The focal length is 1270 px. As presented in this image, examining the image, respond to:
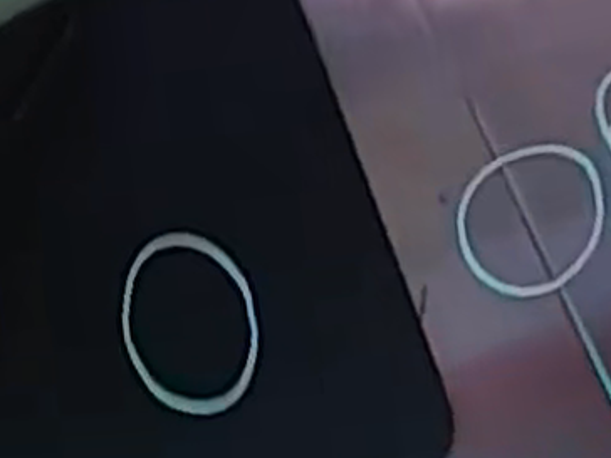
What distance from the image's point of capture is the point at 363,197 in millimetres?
496

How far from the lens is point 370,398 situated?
0.51 metres

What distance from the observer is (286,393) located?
0.51 m

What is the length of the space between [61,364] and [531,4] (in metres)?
0.25

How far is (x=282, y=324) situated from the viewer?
0.50 meters

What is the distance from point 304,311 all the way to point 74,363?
93mm

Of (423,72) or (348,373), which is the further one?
(423,72)

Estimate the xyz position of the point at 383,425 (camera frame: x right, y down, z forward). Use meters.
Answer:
(0.029, 0.076, 0.505)

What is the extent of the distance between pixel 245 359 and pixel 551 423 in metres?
0.14

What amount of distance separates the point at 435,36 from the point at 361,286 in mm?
127

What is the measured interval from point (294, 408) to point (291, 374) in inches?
0.54

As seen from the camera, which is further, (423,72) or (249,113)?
(423,72)

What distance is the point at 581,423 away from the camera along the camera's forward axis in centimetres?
51.7

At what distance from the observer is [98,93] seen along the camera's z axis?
0.47 metres

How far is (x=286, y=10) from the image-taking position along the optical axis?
1.547 feet

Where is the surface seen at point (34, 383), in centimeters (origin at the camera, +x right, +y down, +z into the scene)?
(-10.7, 6.2, 49.5)

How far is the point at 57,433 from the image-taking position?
49.7cm

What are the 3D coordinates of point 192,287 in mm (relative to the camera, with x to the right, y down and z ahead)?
(-40, 21, 443)

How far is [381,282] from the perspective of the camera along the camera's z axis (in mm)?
500

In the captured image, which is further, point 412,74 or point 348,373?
point 412,74

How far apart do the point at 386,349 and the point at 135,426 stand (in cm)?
10.4
